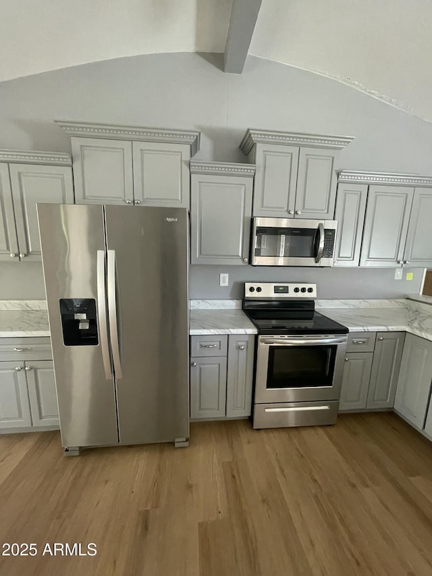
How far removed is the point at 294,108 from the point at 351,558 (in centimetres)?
332

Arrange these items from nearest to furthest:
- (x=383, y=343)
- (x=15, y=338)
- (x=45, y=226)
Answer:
(x=45, y=226), (x=15, y=338), (x=383, y=343)

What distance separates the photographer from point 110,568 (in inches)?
48.6

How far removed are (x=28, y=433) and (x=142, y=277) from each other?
1746 millimetres

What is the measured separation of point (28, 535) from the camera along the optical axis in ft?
4.49

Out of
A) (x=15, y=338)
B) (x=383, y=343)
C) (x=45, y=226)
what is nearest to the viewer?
(x=45, y=226)

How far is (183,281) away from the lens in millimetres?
1692

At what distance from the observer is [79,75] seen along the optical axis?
7.02 feet

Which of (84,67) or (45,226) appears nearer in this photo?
(45,226)

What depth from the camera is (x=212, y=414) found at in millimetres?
2123

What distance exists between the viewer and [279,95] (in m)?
2.35

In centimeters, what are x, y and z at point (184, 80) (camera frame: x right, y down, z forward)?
(-28, -187, 224)

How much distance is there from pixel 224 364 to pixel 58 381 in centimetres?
121

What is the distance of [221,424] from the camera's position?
2.23 meters

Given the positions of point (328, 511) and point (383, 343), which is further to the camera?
point (383, 343)

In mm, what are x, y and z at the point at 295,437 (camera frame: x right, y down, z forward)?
(667, 1261, 2090)

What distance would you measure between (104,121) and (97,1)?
0.72 m

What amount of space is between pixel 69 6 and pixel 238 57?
4.13 ft

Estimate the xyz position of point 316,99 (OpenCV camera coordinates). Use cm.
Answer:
(97, -182, 240)

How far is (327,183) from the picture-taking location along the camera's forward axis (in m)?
2.15

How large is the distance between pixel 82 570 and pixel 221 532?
0.71 m

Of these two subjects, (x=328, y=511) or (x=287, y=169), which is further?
(x=287, y=169)

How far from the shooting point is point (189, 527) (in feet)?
4.67
